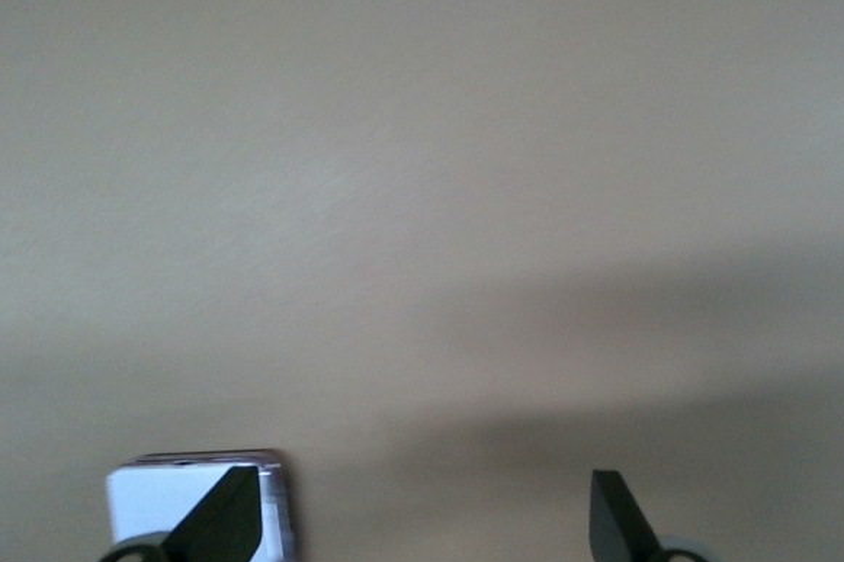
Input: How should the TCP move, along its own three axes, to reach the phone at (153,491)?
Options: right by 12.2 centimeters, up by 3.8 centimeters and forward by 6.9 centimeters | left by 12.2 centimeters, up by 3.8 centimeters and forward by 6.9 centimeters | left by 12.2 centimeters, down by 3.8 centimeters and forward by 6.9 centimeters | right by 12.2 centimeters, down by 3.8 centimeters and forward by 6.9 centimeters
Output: left by 12.2 centimeters, down by 3.8 centimeters and forward by 6.9 centimeters
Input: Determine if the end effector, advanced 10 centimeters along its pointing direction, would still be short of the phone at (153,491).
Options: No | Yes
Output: No
